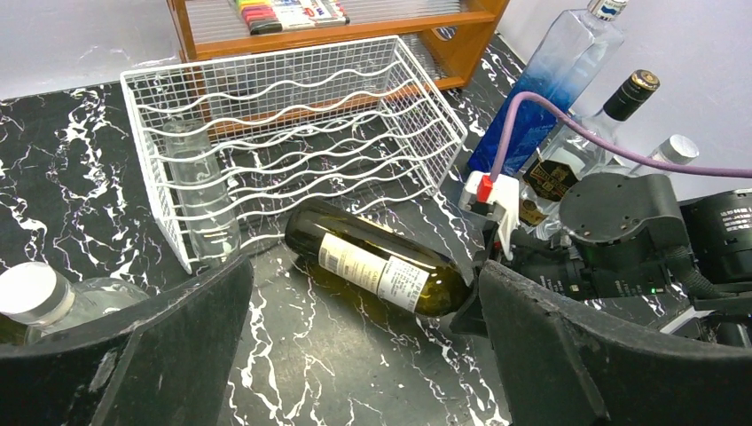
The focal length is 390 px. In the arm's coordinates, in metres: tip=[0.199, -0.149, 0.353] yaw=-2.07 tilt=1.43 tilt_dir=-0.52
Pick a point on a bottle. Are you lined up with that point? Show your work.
Bottle: at (411, 275)
Going straight down, the gripper lands at: (308, 386)
Offset right in the image ≈ 0.094 m
Offset up in the image ≈ 0.098 m
Image right, in the arm's axes = (cos(yaw), sin(yaw)) = (cos(-2.07), sin(-2.07)) = (-0.479, -0.878)
Image up, in the arm's axes = (-sin(yaw), cos(yaw)) = (0.878, -0.479)
Move = offset right · image right + offset up · image up = 0.094 · (-0.479, -0.878) + 0.098 · (0.878, -0.479) = (0.041, -0.129) m
Goal = tip + move = (0.199, -0.149) + (0.041, -0.129) = (0.240, -0.278) m
Distance to move = √(0.041² + (-0.129)²) = 0.135 m
Lined up (within 0.02 m)? 0.135 ≥ 0.02, so no
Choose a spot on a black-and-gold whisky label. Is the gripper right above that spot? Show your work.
Black-and-gold whisky label: at (549, 177)
Going straight down, the gripper lands at: (308, 386)
Offset right in the image ≈ 0.277 m
Offset up in the image ≈ 0.238 m
Image right, in the arm's axes = (cos(yaw), sin(yaw)) = (cos(-2.07), sin(-2.07)) = (-0.479, -0.878)
Image up, in the arm's axes = (-sin(yaw), cos(yaw)) = (0.878, -0.479)
Move = offset right · image right + offset up · image up = 0.277 · (-0.479, -0.878) + 0.238 · (0.878, -0.479) = (0.076, -0.357) m
Goal = tip + move = (0.199, -0.149) + (0.076, -0.357) = (0.275, -0.506) m
Distance to move = √(0.076² + (-0.357)²) = 0.365 m
Lined up (within 0.02 m)? 0.365 ≥ 0.02, so no
